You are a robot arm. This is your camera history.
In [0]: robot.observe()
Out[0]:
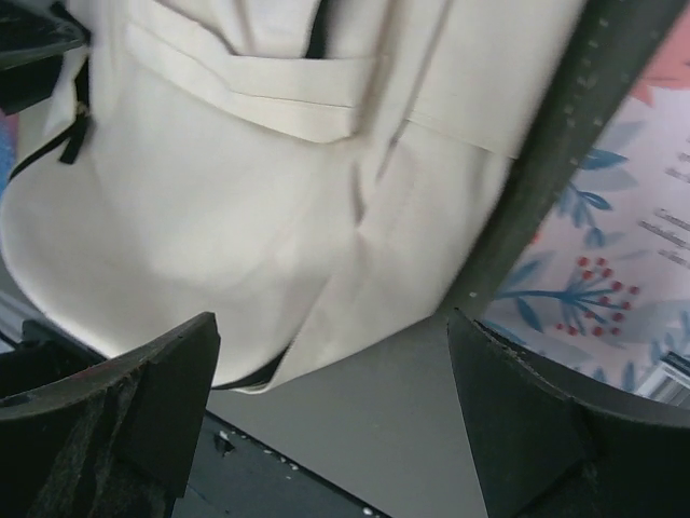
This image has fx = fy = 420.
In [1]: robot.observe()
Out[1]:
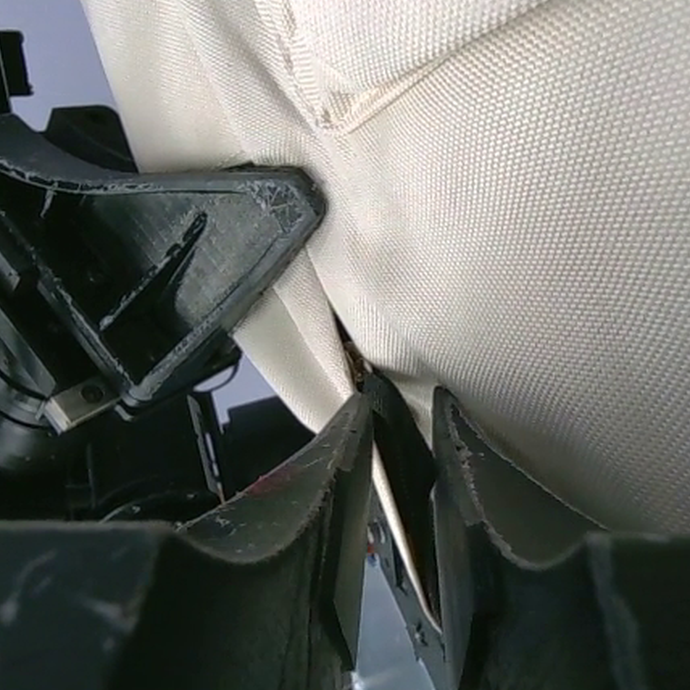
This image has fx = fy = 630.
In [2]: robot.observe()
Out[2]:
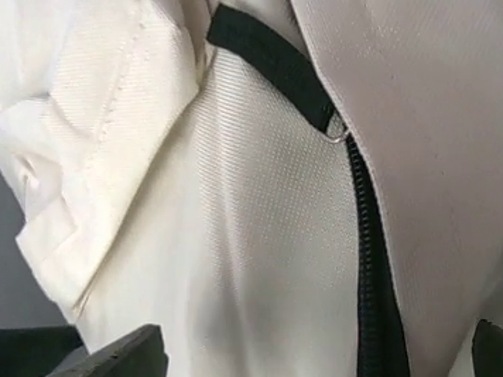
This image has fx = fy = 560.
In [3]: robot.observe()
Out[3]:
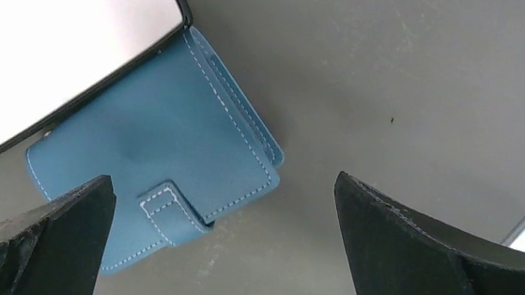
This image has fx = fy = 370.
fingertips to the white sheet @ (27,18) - 11.4 centimetres.
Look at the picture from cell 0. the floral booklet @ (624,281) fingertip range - 9.3 centimetres.
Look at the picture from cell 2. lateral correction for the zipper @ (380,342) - Right.
